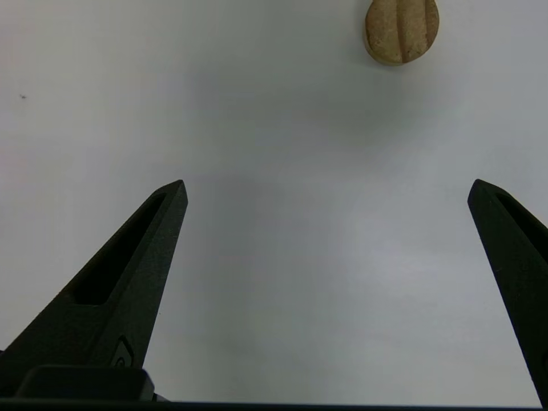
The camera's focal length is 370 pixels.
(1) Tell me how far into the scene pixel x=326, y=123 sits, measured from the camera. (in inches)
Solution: roughly 7.9in
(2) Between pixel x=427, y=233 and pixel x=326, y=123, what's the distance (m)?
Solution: roughly 0.085m
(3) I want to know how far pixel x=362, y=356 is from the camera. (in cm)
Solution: roughly 23.7cm
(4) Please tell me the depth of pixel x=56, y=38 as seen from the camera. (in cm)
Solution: roughly 21.6cm
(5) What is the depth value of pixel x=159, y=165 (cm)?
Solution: roughly 22.6cm
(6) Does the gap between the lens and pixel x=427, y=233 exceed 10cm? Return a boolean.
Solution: true
